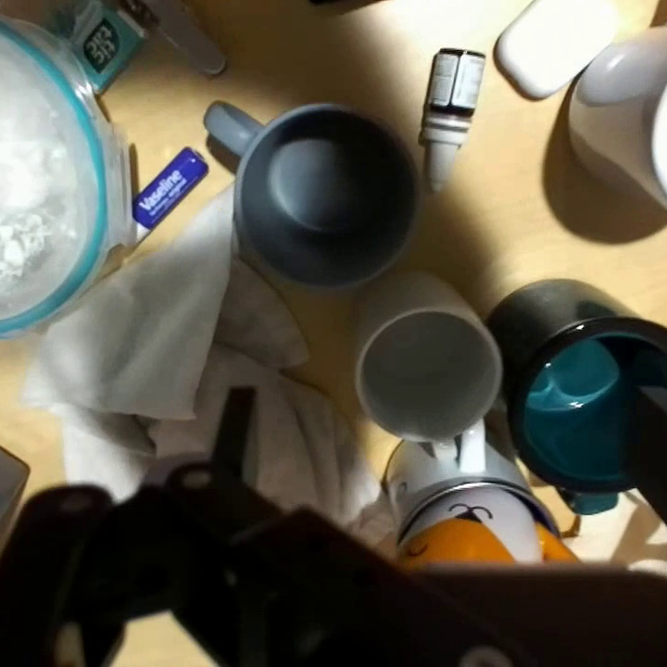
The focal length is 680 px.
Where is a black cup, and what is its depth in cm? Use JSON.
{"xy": [576, 401], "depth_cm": 44.2}
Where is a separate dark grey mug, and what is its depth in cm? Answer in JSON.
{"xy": [325, 214], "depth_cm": 40.4}
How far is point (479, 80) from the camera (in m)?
0.368
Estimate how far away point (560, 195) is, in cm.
41.0
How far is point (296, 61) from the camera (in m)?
0.381
